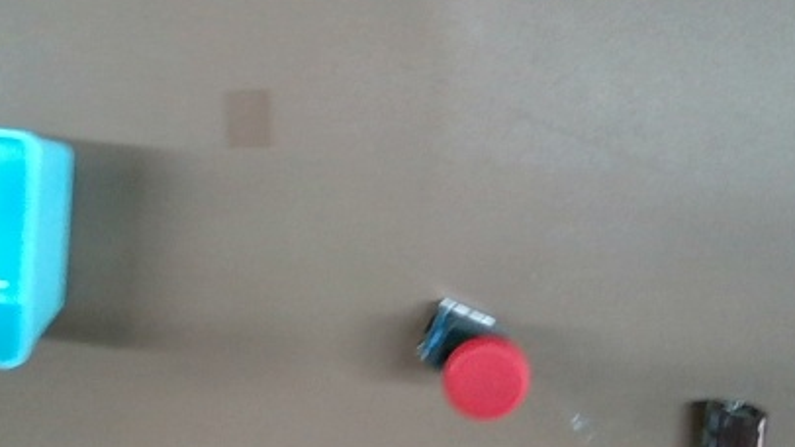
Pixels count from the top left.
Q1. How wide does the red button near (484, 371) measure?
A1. Maybe 3.9 centimetres.

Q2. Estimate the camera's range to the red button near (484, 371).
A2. I'd estimate 33.9 centimetres.

